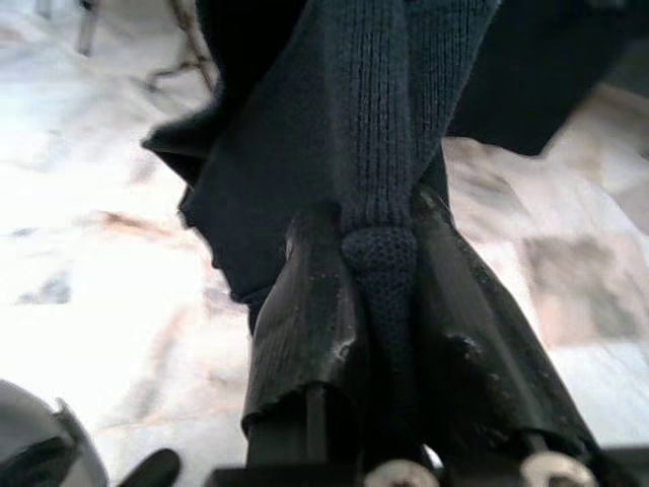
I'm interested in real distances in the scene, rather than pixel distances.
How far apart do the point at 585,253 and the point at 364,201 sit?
1.201 metres

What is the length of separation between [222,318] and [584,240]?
0.952 meters

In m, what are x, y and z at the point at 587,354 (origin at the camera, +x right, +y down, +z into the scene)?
(0.560, 0.252, 0.875)

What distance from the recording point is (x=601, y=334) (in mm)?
908

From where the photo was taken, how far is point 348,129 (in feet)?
0.233

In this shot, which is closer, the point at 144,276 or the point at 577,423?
the point at 577,423

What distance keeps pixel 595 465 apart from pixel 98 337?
0.935 m

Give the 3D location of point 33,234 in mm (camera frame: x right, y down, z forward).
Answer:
(-702, -6, 971)

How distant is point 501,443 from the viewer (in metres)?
0.070

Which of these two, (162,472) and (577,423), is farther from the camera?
(162,472)

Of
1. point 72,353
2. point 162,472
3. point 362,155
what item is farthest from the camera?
point 72,353

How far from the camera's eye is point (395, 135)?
0.070 meters

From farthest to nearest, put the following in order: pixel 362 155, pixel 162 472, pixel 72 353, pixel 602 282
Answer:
pixel 602 282 → pixel 72 353 → pixel 162 472 → pixel 362 155

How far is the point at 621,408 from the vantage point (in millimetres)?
810

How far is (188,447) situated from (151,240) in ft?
1.594

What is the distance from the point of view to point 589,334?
0.906 meters

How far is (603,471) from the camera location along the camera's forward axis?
0.213ft

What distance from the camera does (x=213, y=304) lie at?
894mm

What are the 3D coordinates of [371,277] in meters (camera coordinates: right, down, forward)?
(0.007, 0.006, 0.062)

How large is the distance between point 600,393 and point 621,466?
95.4 cm

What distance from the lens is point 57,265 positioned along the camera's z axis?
925mm

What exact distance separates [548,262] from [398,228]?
1.114 meters
